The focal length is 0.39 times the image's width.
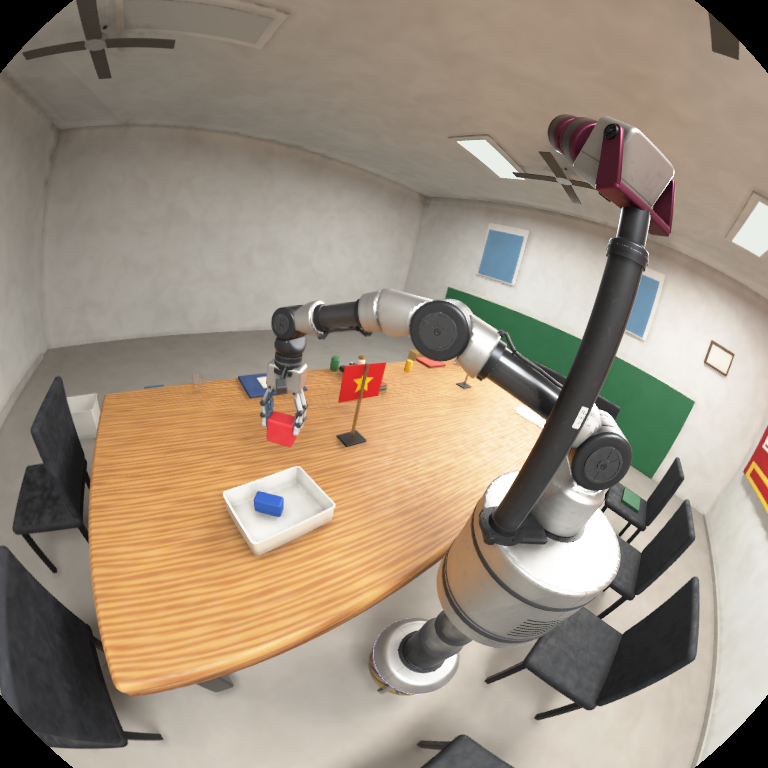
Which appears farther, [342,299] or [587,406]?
[342,299]

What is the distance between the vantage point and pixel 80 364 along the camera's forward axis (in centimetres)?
240.1

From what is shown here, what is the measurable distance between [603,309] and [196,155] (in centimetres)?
500.0

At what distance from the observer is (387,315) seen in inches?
19.01

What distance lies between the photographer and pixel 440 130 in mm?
2384

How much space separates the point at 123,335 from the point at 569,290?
698.2 cm

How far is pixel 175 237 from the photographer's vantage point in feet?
10.575

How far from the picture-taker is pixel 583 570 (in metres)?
0.364

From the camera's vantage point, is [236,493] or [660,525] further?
[660,525]

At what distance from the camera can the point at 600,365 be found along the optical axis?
0.301 meters

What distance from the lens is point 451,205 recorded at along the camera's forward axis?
17.397 ft

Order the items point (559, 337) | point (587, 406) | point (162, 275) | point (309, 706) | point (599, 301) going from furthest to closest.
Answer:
point (559, 337), point (162, 275), point (309, 706), point (587, 406), point (599, 301)

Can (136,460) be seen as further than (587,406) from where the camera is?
Yes

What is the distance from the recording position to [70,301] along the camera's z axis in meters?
2.441

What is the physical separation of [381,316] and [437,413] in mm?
1417

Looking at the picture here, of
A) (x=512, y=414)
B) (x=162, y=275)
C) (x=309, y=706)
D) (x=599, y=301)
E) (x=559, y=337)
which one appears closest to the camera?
(x=599, y=301)

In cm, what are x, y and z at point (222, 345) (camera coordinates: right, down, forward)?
(-238.9, -56.9, 394.0)

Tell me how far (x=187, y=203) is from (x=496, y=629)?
5.095 m

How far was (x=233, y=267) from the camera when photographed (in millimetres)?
4062

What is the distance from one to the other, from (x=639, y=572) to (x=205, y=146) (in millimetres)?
6438

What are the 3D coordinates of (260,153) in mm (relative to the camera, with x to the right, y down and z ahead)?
(-1902, -3550, 3343)

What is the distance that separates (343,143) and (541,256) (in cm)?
359.8

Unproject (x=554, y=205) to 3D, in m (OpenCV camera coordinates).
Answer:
(2.650, -2.774, 3.517)
